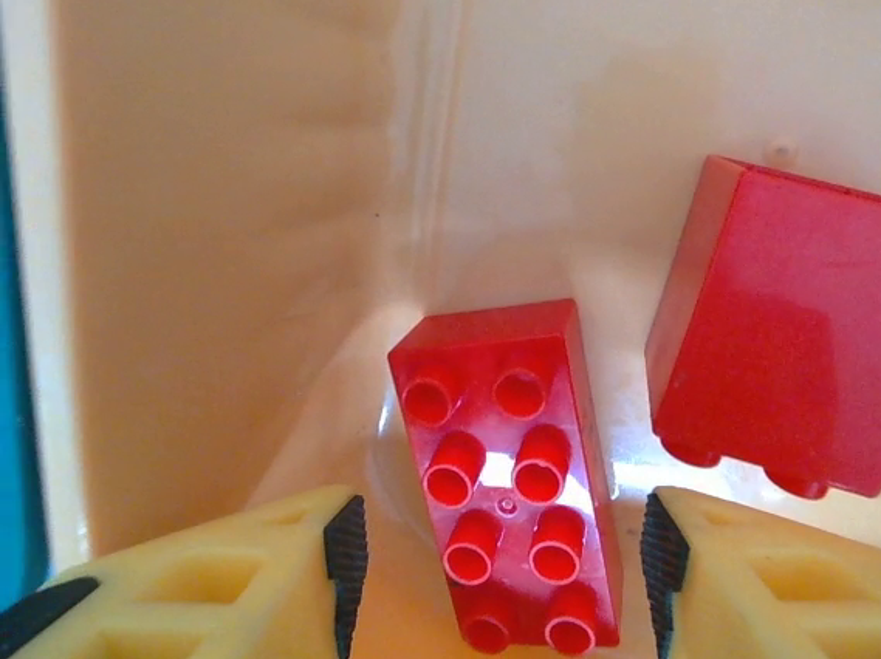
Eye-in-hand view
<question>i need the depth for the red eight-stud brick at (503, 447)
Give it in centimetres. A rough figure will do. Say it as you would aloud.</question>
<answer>Ten centimetres.</answer>
